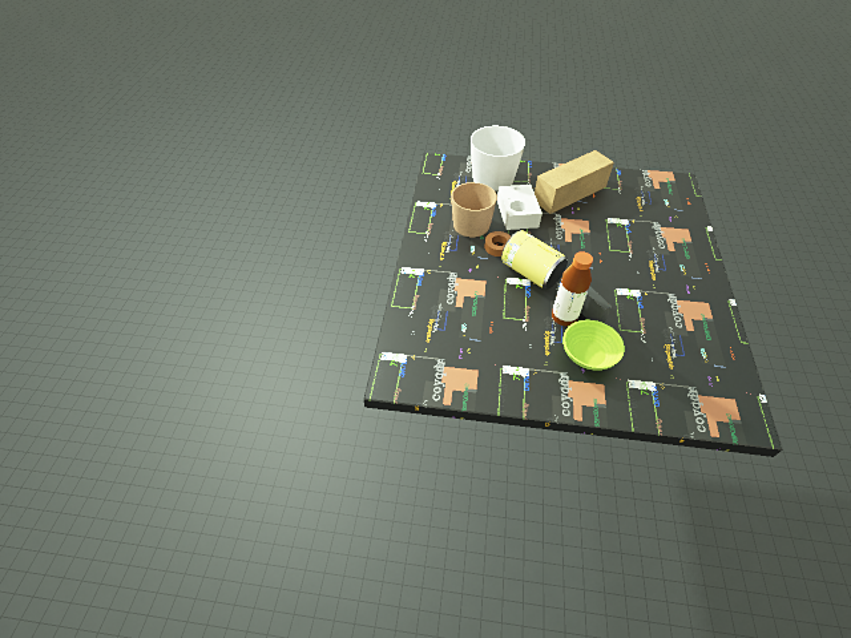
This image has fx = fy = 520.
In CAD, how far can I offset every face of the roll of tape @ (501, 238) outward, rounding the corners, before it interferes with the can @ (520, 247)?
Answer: about 1 cm
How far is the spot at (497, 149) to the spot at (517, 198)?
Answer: about 18 cm
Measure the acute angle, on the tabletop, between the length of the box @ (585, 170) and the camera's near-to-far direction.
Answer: about 56°
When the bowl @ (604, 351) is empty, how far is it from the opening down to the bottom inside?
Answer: about 3 cm
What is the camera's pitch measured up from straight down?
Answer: about 39°
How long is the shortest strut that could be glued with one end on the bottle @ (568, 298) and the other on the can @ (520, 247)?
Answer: about 4 cm
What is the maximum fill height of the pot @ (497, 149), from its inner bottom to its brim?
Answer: about 10 cm
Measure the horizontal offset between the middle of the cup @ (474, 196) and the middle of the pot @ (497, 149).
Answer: about 18 cm
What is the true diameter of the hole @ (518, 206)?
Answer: about 4 cm
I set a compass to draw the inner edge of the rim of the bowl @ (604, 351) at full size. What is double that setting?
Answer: about 10 cm
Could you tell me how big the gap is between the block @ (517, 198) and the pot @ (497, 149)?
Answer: about 3 cm
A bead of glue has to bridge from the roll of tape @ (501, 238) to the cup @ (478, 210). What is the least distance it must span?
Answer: about 2 cm
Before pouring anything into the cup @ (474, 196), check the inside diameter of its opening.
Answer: about 9 cm
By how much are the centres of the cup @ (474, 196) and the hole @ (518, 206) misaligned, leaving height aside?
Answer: about 10 cm
